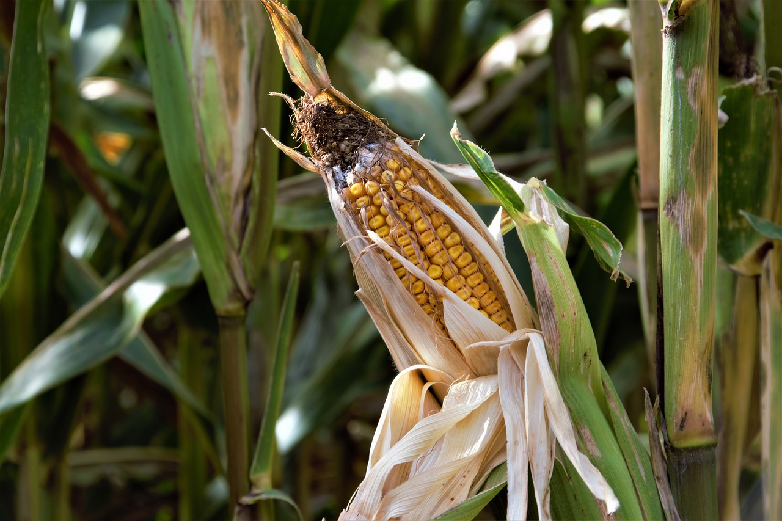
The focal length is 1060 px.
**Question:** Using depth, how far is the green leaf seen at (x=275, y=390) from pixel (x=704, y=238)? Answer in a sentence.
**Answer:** I get 9.3 inches.

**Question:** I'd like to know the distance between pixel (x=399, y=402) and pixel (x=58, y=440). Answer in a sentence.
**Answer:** That's roughly 14.6 inches.

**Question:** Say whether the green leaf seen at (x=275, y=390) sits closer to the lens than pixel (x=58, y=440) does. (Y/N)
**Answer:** Y

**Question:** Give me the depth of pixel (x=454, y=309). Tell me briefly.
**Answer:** 16.5 inches, roughly.

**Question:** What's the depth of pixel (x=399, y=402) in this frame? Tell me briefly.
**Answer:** About 17.2 inches from the camera.

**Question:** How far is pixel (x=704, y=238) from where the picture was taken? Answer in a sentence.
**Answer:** I'd say 15.8 inches.

